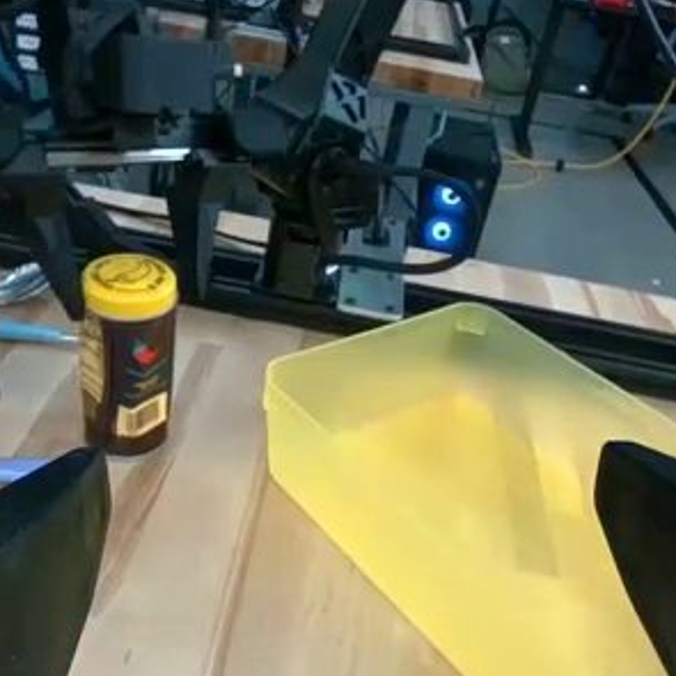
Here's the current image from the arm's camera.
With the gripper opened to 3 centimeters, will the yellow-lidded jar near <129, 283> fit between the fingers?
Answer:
No
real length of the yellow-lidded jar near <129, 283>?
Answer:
11.3 centimeters
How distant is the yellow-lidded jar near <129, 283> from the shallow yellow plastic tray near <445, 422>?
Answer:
23.5 centimeters
